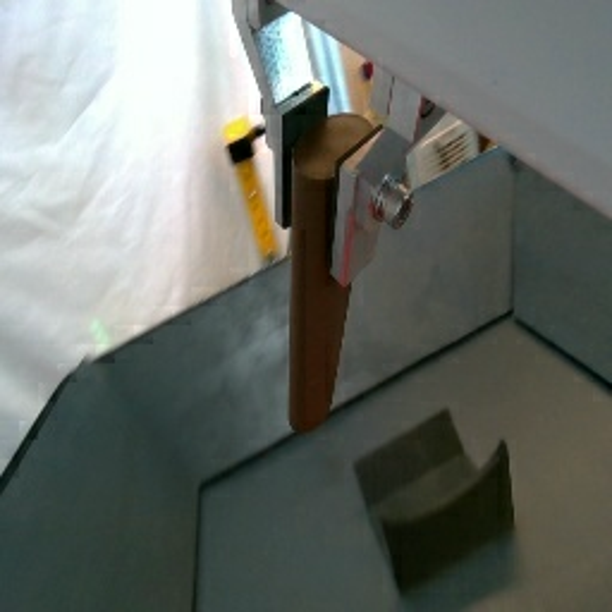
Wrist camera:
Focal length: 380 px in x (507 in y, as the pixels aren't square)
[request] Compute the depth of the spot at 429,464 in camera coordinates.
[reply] About 0.416 m
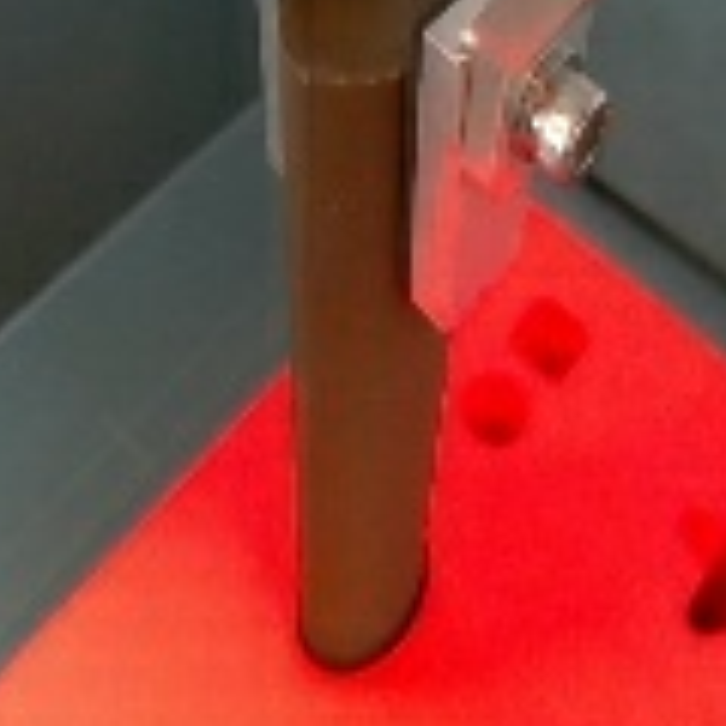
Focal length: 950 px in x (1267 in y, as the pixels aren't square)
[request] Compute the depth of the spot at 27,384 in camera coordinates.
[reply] About 0.306 m
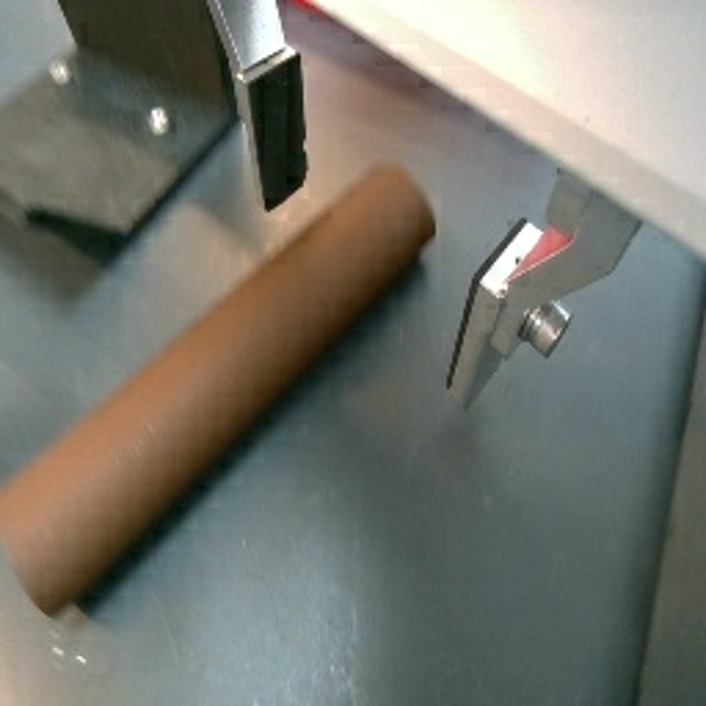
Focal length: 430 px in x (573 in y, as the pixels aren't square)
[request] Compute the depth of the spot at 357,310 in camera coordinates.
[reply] About 0.149 m
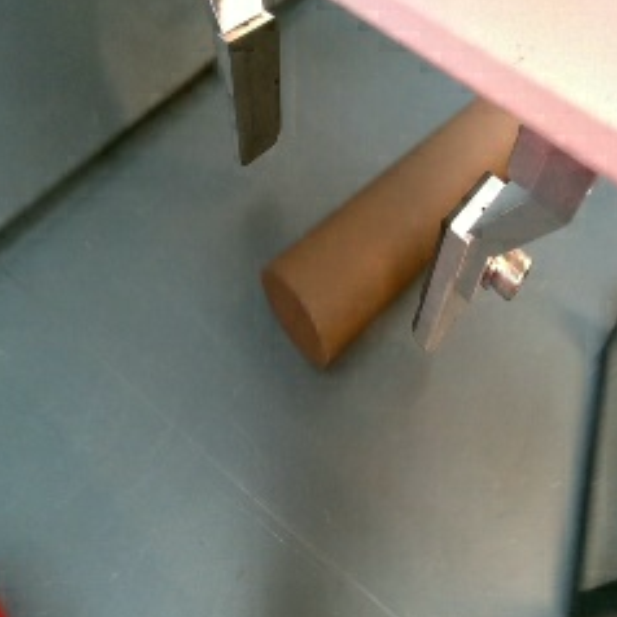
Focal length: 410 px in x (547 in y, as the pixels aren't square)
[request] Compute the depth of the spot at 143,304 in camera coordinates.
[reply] About 0.149 m
